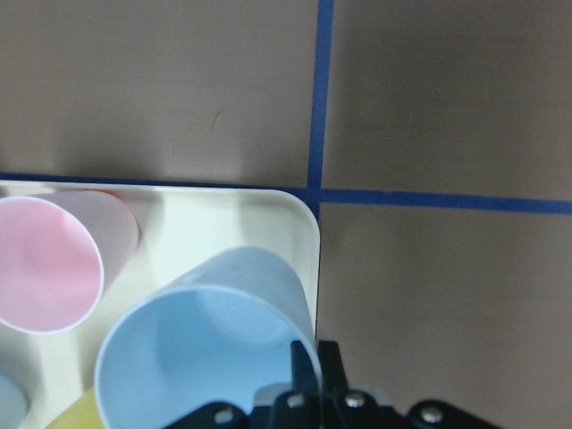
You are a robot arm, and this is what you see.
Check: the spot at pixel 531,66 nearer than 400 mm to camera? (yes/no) Yes.
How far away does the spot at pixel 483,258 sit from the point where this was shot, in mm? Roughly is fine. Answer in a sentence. The camera sees the spot at pixel 483,258 at a depth of 307 mm.
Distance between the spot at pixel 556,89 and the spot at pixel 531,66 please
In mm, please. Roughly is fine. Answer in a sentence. In the real scene, the spot at pixel 556,89 and the spot at pixel 531,66 are separated by 24 mm, point to point.
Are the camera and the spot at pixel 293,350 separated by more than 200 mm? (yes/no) No.
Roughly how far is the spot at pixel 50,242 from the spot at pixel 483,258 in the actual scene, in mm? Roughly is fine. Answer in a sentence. Measured in 3D, the distance from the spot at pixel 50,242 to the spot at pixel 483,258 is 306 mm.
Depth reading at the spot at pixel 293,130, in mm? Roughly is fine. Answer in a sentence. Seen from the camera, the spot at pixel 293,130 lies at a depth of 287 mm.
